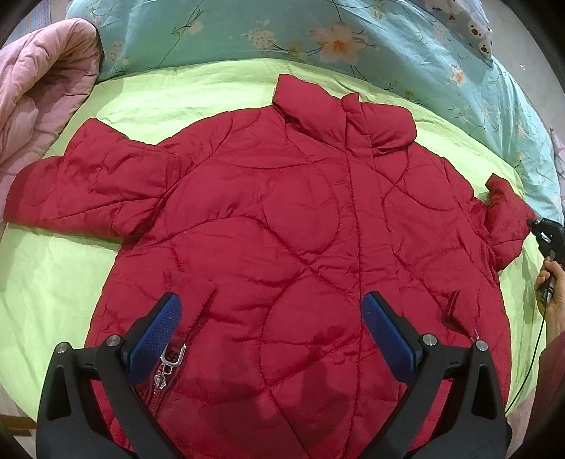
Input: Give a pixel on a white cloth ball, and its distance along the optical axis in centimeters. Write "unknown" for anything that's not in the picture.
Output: unknown
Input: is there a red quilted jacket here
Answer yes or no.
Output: Yes
